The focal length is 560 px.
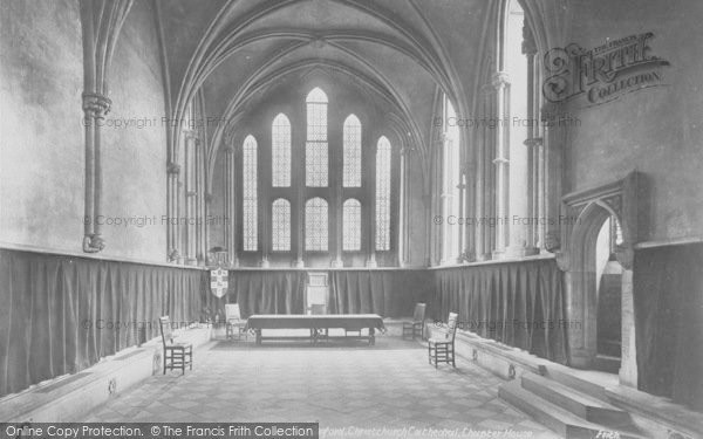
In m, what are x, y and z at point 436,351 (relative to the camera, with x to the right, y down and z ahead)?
(1.83, 2.85, 11.98)

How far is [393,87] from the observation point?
20.7 metres

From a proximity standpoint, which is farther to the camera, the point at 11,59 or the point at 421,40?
the point at 421,40

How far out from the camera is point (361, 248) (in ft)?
73.2

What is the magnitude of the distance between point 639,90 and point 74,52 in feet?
29.2

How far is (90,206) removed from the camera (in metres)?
9.88

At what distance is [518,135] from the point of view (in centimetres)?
1332

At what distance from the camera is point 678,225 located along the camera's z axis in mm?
6820

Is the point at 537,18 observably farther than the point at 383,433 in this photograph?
Yes

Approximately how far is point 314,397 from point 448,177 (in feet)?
39.1

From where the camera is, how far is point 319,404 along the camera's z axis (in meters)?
8.72

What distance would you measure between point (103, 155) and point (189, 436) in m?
5.83

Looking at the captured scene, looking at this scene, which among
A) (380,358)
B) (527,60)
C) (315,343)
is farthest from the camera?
(315,343)

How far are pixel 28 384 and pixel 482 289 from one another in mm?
9912

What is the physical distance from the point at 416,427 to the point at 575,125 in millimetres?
5721

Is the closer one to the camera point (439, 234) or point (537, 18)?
point (537, 18)

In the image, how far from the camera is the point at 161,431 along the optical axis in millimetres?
7031

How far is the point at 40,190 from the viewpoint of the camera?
26.9ft

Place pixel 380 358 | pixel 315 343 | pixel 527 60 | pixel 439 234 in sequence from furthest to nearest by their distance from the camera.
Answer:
1. pixel 439 234
2. pixel 315 343
3. pixel 380 358
4. pixel 527 60

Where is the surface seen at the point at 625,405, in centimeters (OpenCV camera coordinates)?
(341, 232, 692)

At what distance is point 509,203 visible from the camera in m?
13.3

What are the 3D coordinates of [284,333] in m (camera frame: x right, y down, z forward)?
(-2.35, 3.96, 19.36)

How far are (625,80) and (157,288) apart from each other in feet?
35.7
